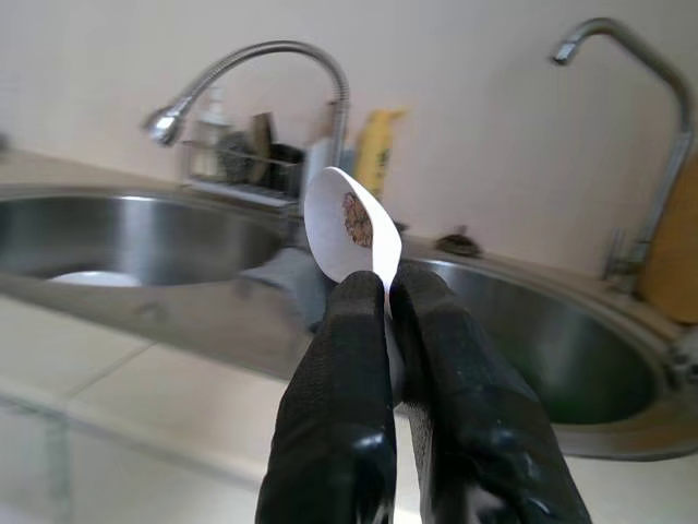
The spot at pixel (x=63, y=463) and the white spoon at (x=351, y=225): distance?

Roughly 0.234 m

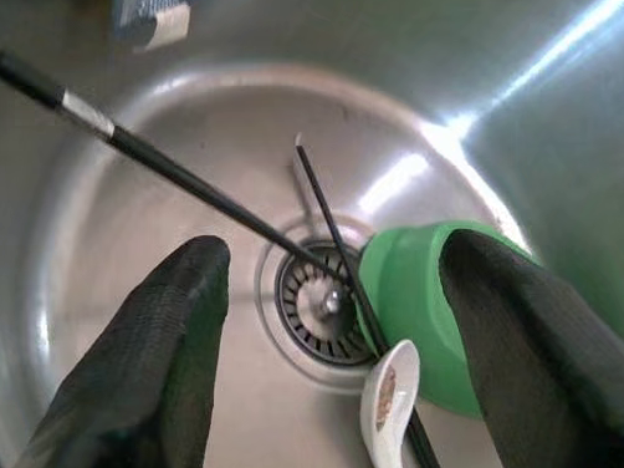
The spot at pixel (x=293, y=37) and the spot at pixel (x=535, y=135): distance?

Roughly 0.181 m

